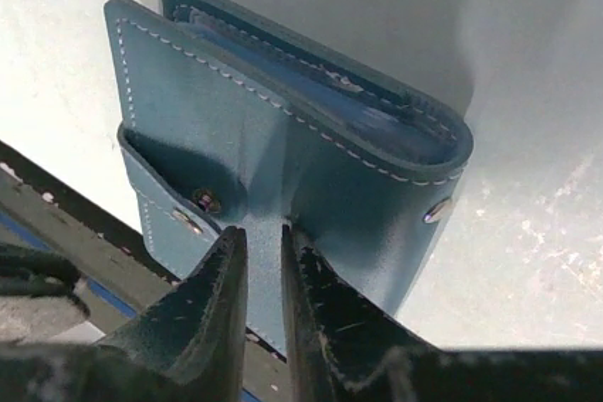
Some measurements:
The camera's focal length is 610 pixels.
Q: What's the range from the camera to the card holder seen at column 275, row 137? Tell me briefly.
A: Depth: 12.2 centimetres.
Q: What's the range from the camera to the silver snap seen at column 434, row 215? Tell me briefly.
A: Depth: 11.4 centimetres.
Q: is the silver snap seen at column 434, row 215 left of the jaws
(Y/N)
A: N
